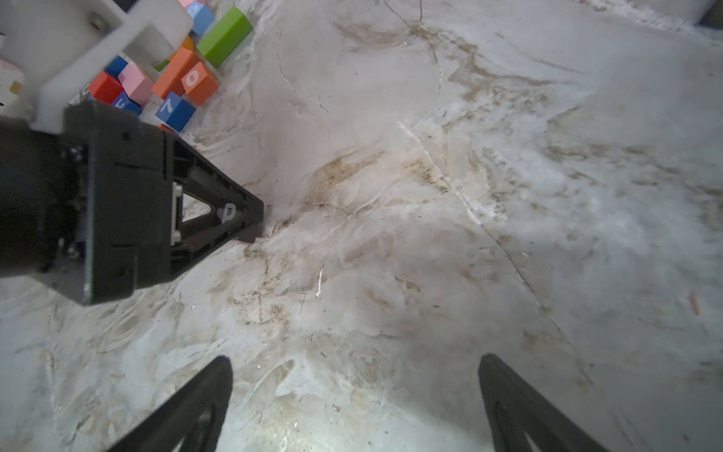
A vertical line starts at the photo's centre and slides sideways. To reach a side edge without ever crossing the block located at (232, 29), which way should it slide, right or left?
right
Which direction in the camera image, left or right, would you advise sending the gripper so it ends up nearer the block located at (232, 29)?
left
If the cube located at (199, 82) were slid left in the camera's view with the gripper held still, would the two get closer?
no
